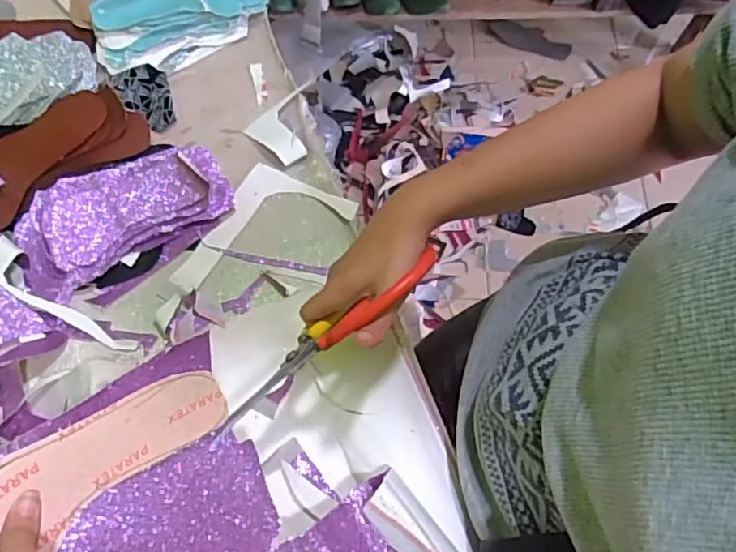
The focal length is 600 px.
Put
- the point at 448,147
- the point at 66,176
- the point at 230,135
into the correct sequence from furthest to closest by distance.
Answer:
the point at 448,147
the point at 230,135
the point at 66,176

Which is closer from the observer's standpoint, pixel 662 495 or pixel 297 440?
pixel 662 495

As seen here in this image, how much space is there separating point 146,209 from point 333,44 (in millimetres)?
1297

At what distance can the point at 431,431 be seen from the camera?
516 mm

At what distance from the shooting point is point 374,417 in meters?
0.509

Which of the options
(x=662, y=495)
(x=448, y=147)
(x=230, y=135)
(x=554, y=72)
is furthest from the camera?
(x=554, y=72)

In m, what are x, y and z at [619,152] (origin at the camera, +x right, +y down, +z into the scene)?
(0.171, -0.084, 0.427)

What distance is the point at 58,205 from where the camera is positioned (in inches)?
22.57

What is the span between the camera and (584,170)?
0.434 meters

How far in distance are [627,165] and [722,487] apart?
0.842 feet

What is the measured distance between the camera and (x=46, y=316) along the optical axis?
0.538m

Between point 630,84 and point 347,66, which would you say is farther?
point 347,66

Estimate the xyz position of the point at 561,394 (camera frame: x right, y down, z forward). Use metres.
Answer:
(0.110, 0.068, 0.350)

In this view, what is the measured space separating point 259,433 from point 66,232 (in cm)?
27.6

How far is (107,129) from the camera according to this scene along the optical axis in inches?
24.22

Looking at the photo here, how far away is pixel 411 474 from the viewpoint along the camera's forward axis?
1.625 feet

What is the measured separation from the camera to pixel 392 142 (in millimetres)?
1567

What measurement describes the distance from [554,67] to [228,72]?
4.309ft

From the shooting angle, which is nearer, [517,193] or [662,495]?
[662,495]

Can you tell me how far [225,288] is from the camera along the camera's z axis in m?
0.582

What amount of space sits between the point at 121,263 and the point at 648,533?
497 mm

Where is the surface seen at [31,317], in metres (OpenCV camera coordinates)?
(-0.315, 0.039, 0.534)

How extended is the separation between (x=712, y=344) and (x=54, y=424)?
0.344m
